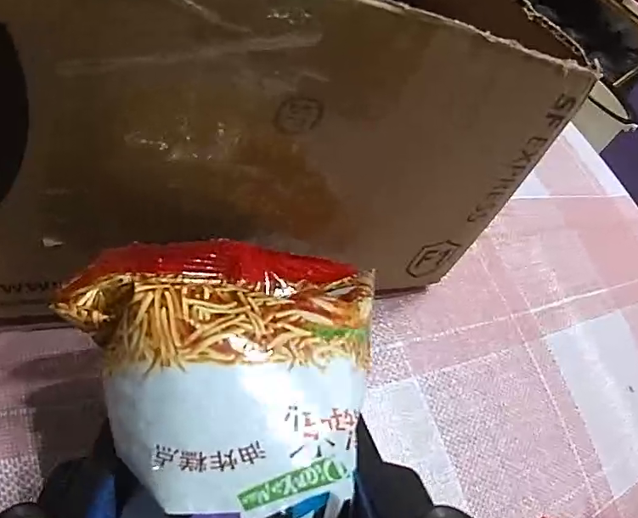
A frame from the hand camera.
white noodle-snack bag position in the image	(242, 423)
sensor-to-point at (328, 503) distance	3 inches
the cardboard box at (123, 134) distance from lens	4 inches
